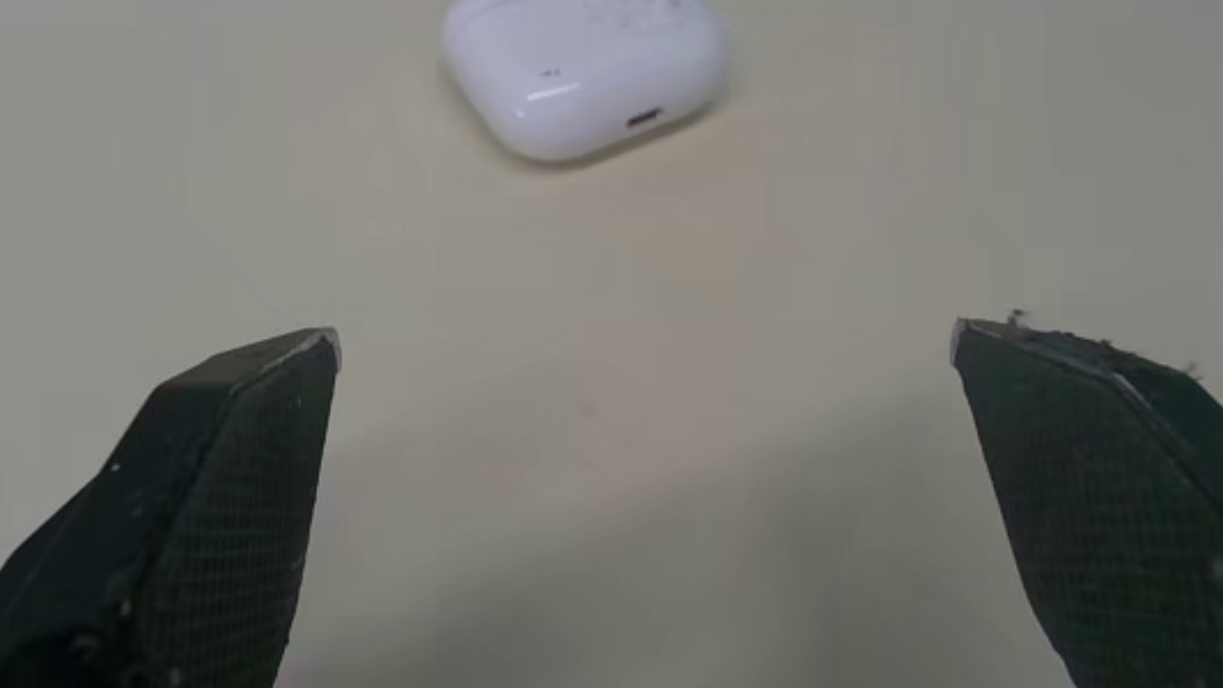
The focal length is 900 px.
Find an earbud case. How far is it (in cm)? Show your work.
Location: (588, 49)
Opposite edges: (466, 98), (705, 5)
Apparent size = √((705 − 466)² + (98 − 5)²) = 256 px
Physical size ≈ 4.7 cm
Distance = focal length × physical size ÷ apparent size = 900 × 4.7 ÷ 256 = 16.5 cm
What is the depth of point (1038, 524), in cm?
8.3
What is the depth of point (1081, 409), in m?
0.076
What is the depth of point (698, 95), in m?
0.163
